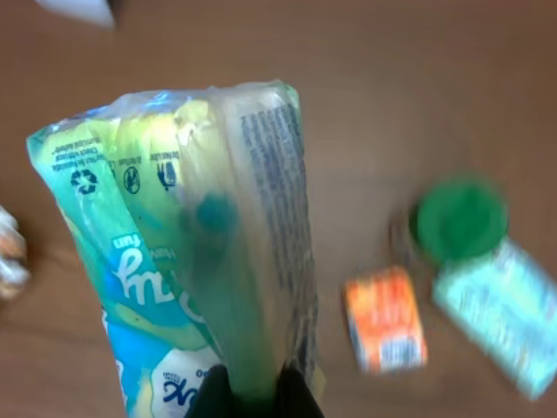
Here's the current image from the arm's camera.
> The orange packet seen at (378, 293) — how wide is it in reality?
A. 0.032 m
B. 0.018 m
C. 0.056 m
C
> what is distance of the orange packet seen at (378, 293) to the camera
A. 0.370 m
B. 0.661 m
A
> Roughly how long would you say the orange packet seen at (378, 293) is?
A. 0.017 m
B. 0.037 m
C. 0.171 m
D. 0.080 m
D
